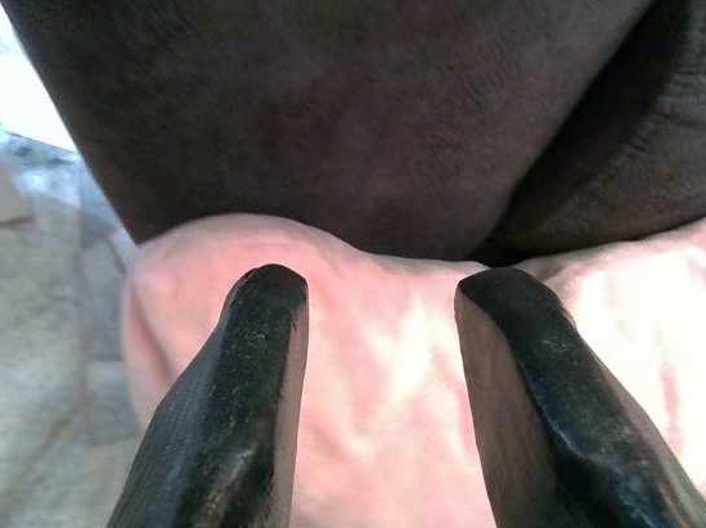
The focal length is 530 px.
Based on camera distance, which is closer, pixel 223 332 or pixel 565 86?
pixel 223 332

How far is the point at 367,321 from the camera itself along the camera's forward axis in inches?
7.93

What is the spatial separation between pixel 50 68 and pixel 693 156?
0.846 feet

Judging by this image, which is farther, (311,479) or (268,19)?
(311,479)

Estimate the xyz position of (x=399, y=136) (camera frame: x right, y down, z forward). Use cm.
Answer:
(1.9, -5.2, 20.9)

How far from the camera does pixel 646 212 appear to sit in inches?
10.45

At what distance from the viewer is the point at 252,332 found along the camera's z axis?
0.233ft

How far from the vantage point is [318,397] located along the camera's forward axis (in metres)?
0.189

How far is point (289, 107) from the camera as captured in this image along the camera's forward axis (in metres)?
0.181

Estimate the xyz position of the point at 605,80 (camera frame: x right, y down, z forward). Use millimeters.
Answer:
(109, -80, 224)

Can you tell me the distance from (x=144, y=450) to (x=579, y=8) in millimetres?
189

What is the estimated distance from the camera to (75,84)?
0.161 meters

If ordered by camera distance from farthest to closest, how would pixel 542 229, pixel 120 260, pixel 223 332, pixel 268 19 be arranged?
pixel 120 260 > pixel 542 229 > pixel 268 19 > pixel 223 332

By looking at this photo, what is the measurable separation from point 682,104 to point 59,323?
0.505 metres

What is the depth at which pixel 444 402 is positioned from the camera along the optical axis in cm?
20.2

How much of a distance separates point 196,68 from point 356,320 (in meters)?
0.105

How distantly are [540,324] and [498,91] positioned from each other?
0.151 metres

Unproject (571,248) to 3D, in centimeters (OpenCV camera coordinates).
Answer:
(12.2, -0.9, 29.2)

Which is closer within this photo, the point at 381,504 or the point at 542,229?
the point at 381,504

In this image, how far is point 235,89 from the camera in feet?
0.555

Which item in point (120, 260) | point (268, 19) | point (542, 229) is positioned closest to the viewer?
point (268, 19)

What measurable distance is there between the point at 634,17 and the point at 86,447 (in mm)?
478

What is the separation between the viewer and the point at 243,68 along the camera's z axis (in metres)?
0.162
